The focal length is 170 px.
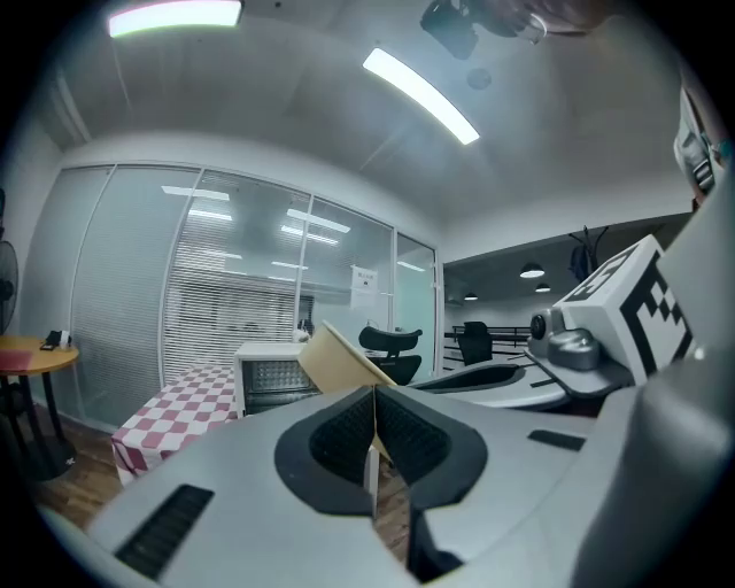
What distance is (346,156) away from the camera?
1.791 meters

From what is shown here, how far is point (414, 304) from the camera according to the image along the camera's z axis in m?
2.226

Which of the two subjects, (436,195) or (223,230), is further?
(436,195)

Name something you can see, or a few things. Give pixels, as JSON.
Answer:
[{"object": "container", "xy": [339, 360]}]

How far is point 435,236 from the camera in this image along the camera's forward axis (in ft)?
8.505

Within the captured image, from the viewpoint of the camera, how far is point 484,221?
2045mm

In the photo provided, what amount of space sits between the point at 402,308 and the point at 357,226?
3.594 feet

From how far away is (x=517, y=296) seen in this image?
349.3 centimetres

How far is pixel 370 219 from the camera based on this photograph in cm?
192.1

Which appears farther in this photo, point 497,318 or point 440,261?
point 497,318

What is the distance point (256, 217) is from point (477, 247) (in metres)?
2.586

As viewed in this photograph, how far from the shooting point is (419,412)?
6.9 cm

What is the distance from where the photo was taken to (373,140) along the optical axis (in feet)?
5.231

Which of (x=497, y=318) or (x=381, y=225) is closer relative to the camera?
(x=381, y=225)

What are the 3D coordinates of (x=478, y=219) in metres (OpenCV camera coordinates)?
(1.564, -1.071, 2.120)

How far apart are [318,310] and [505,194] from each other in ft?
8.920

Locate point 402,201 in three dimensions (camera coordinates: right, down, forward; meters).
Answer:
(0.480, -1.320, 2.250)

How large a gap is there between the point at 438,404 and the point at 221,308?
1519mm
